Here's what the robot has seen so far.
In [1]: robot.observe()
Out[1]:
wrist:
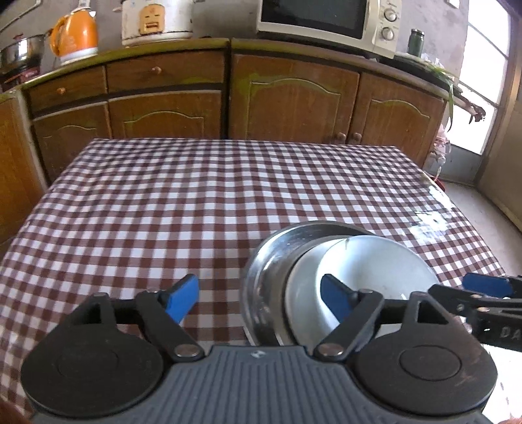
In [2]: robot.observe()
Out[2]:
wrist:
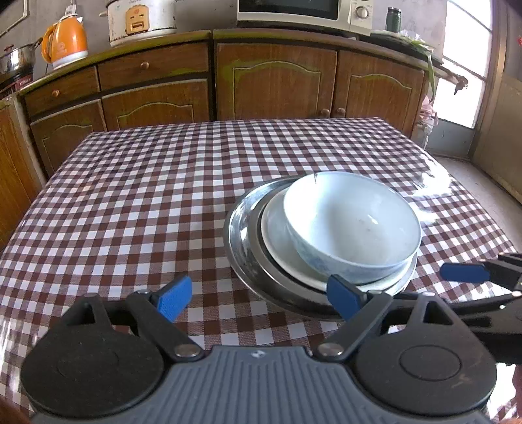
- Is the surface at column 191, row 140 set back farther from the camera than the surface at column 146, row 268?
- yes
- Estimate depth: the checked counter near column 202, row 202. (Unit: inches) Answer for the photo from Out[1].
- 14.4 inches
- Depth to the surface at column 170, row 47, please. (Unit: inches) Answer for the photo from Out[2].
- 21.3 inches
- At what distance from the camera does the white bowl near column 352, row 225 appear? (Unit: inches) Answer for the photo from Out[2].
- 9.5 inches
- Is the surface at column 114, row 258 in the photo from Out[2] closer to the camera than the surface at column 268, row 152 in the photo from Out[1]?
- yes
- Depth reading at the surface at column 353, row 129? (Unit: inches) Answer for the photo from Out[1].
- 27.7 inches
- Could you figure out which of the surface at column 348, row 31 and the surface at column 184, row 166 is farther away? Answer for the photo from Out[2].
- the surface at column 348, row 31
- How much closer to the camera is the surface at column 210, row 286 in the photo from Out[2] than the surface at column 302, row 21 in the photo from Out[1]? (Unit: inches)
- 11.8 inches
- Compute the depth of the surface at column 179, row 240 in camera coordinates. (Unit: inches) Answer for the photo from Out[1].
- 12.0 inches
